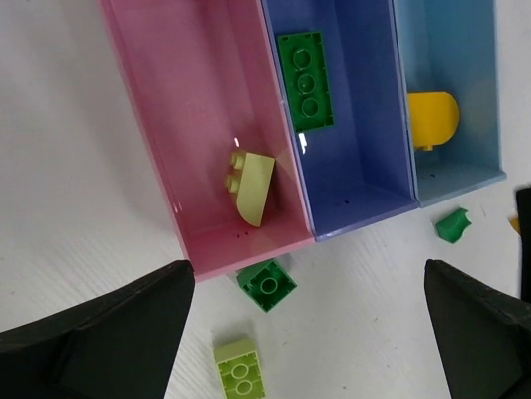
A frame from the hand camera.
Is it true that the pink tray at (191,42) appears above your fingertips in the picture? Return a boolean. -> true
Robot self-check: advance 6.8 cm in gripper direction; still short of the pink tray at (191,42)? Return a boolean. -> true
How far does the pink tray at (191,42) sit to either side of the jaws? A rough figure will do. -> left 8 cm
